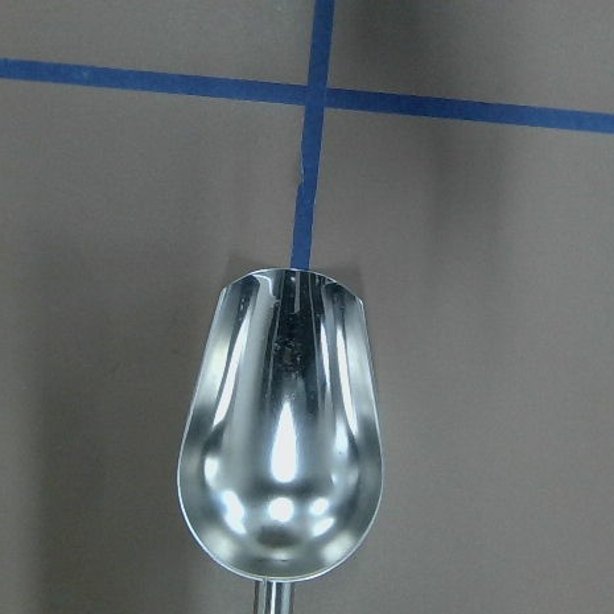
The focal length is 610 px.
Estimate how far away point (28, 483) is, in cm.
32.7
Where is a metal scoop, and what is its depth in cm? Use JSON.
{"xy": [281, 454], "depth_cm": 29.1}
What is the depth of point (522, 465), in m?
0.327
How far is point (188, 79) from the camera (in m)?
0.312
